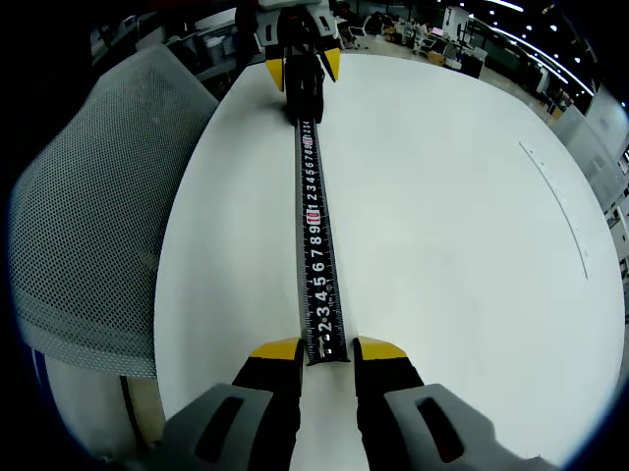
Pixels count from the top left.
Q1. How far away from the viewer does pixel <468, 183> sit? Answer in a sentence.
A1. The distance between the lens and pixel <468, 183> is 18.9 cm.

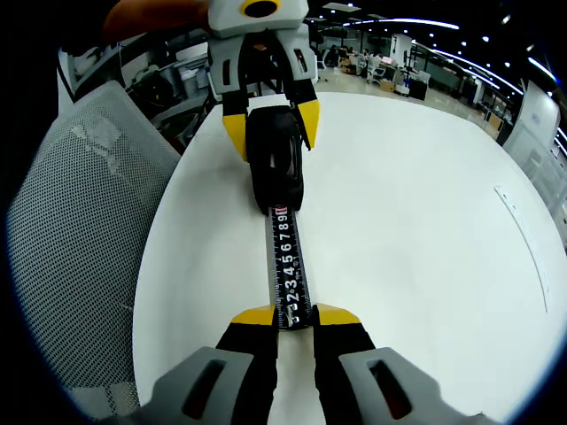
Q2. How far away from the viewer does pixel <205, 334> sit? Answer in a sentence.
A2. The distance between the lens and pixel <205, 334> is 11.4 cm.

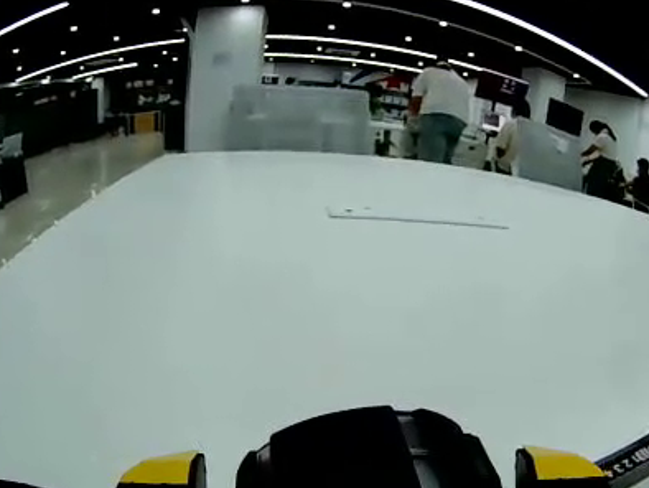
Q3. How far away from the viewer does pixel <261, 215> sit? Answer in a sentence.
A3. The distance between the lens and pixel <261, 215> is 47.2 cm.

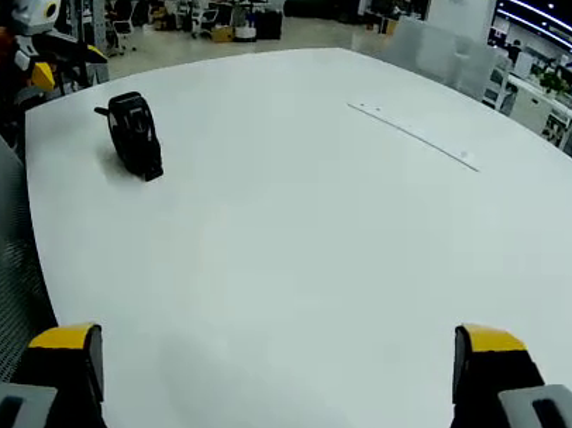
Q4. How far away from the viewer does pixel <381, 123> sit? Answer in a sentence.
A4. The distance between the lens and pixel <381, 123> is 54.6 cm.

